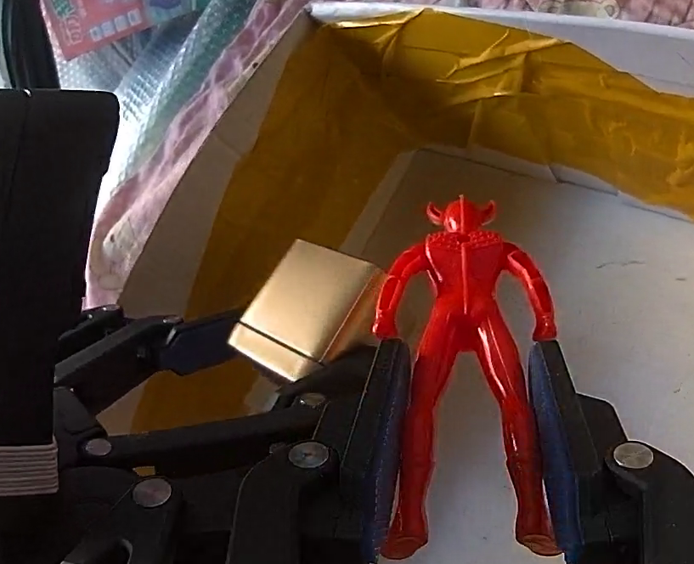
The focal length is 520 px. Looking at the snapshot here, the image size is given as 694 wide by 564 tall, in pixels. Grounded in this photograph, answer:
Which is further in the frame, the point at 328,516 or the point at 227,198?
the point at 227,198

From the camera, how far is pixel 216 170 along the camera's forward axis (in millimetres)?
218

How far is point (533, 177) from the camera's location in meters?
0.251

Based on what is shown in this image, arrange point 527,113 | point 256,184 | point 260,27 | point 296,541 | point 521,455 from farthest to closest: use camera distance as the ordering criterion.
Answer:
1. point 260,27
2. point 256,184
3. point 527,113
4. point 521,455
5. point 296,541

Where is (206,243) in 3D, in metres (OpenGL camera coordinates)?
(-0.063, 0.016, -0.228)

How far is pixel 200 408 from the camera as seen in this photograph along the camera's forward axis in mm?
258

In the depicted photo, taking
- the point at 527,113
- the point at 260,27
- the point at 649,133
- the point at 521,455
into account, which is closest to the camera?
the point at 521,455

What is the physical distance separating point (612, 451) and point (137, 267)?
19.1 centimetres

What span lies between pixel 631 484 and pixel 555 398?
0.026 m

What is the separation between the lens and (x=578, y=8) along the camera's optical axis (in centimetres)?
26.7

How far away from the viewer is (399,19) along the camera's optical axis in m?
0.190

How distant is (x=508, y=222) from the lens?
0.823ft

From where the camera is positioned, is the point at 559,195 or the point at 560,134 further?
the point at 559,195

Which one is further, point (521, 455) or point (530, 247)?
point (530, 247)

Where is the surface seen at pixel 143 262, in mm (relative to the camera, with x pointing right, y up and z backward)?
(-87, 6, -210)

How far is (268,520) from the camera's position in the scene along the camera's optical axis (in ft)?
0.230

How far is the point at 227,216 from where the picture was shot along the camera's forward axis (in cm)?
22.9

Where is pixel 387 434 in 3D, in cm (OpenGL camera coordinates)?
(0.6, -2.8, -9.2)

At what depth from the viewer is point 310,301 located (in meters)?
0.156

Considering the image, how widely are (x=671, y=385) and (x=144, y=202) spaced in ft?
1.273

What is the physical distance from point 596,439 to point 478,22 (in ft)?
0.499

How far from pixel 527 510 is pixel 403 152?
221mm

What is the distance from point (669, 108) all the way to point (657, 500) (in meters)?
0.142
